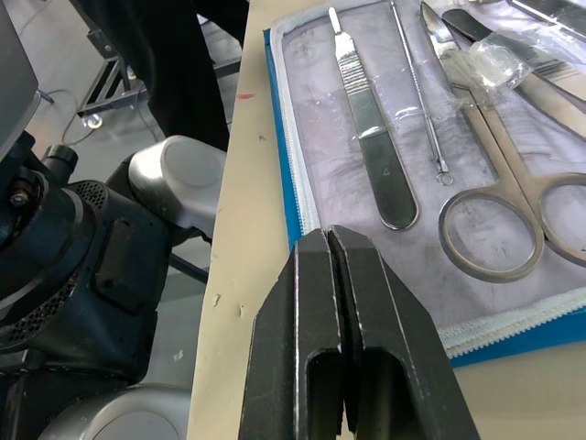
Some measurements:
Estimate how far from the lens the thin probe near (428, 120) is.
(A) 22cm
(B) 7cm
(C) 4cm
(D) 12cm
(D) 12cm
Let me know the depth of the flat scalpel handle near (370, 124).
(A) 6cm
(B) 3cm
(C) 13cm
(C) 13cm
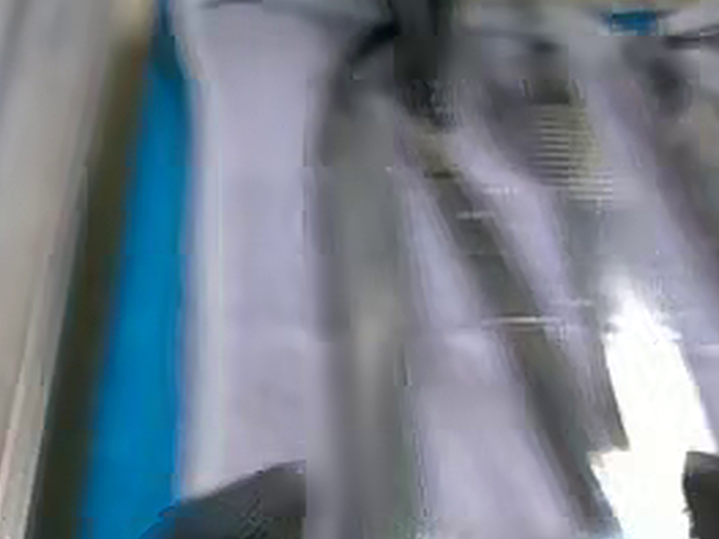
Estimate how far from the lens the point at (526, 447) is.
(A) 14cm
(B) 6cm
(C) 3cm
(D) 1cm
(A) 14cm
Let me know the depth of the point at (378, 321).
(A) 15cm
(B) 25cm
(A) 15cm
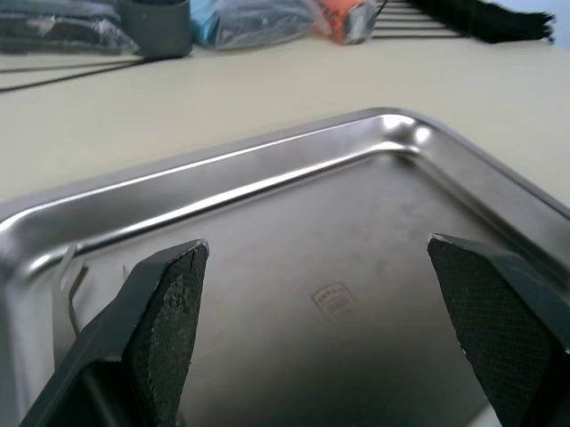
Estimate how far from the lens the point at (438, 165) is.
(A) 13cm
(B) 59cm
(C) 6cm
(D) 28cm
(D) 28cm
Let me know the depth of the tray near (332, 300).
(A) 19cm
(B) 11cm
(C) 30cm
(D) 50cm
(A) 19cm
